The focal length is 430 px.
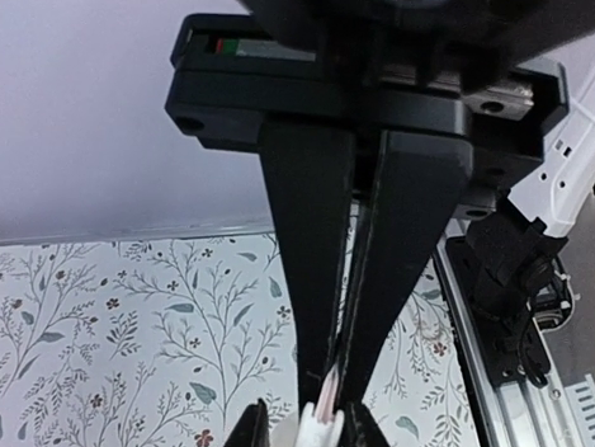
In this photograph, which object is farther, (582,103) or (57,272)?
(57,272)

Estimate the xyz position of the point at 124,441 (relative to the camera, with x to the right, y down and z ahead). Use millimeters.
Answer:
(-170, 216, 369)

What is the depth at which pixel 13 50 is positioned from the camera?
0.415 m

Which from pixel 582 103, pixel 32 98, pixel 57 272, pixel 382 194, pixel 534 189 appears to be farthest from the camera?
pixel 57 272

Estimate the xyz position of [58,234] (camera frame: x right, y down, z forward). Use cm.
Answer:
(-38.1, 2.1, 62.1)

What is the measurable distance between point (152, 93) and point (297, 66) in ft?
1.445

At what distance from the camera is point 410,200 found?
0.086 metres

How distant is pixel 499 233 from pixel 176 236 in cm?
39.7

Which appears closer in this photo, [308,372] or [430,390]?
[308,372]

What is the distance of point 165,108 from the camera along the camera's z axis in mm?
96

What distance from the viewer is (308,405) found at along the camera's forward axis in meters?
0.095

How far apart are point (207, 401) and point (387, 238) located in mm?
373

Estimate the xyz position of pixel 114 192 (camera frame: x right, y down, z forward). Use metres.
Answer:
(-0.259, -0.042, 0.577)

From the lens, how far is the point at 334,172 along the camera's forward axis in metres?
0.089

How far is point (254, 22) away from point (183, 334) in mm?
416

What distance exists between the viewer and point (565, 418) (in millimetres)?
345

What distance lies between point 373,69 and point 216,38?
0.040m

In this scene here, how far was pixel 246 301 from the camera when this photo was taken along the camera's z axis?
0.483 metres

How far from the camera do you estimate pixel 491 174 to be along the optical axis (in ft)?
0.394

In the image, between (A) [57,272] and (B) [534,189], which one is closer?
(B) [534,189]

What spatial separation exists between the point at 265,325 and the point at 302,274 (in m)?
0.381

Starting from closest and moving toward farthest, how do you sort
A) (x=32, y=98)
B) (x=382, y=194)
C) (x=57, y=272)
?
(x=382, y=194)
(x=32, y=98)
(x=57, y=272)

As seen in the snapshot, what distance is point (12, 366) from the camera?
0.426 m
